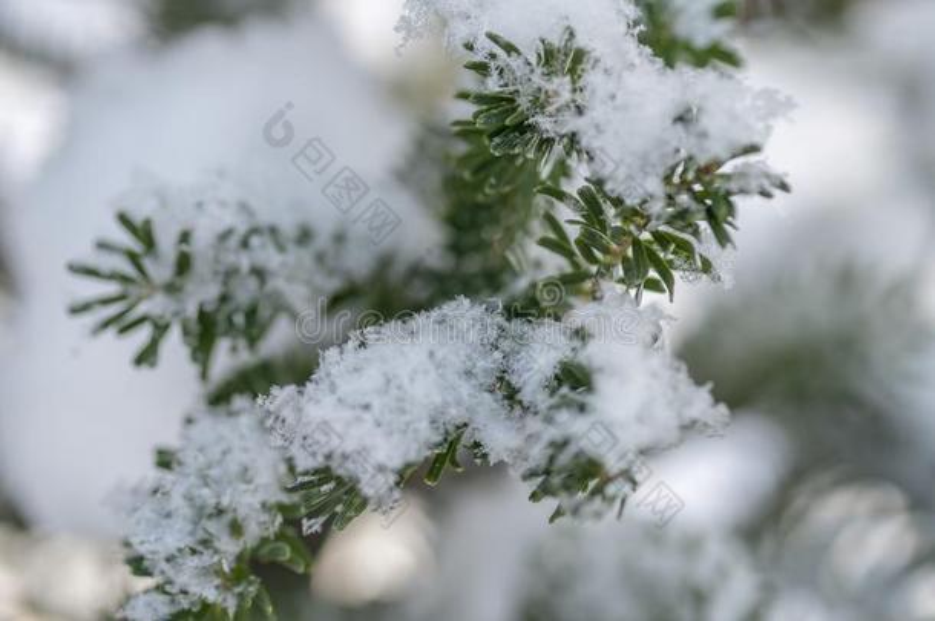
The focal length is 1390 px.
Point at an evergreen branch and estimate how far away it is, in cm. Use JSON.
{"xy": [204, 276], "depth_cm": 45.0}
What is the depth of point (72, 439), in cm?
58.2
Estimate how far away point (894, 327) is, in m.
0.66
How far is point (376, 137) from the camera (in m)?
0.62
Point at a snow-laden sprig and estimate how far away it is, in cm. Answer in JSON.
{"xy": [406, 428], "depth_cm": 34.8}
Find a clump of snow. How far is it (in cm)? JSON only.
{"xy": [469, 391], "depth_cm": 36.1}
